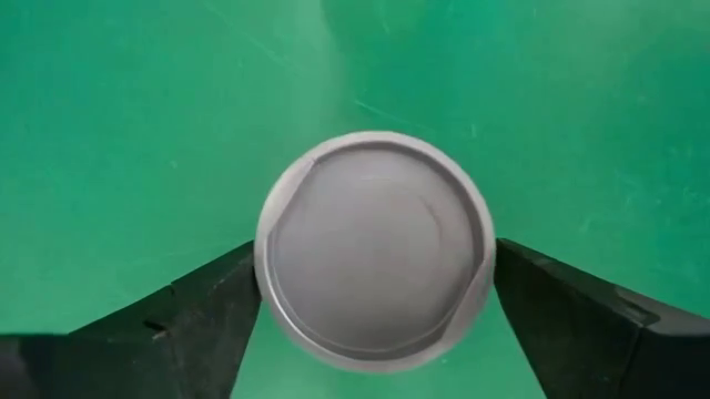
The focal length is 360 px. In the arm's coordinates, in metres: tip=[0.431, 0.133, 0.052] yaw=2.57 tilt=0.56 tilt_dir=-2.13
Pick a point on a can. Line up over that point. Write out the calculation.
Can: pixel (375, 249)
Where the gripper would land: (388, 262)
Error right in the picture ~ -0.004 m
Error up in the picture ~ 0.003 m
Picture right, in the arm's axes = (cos(yaw), sin(yaw)) = (cos(2.57), sin(2.57)) = (-0.841, 0.541)
Picture up, in the arm's axes = (-sin(yaw), cos(yaw)) = (-0.541, -0.841)
Move = error right * picture right + error up * picture up = -0.004 * (-0.841, 0.541) + 0.003 * (-0.541, -0.841) = (0.002, -0.005) m
Target = tip + move = (0.431, 0.133) + (0.002, -0.005) = (0.433, 0.128) m
Length of the move = sqrt(0.002**2 + (-0.005)**2) = 0.005 m
Lined up already (within 0.02 m)? 0.005 < 0.02, so yes
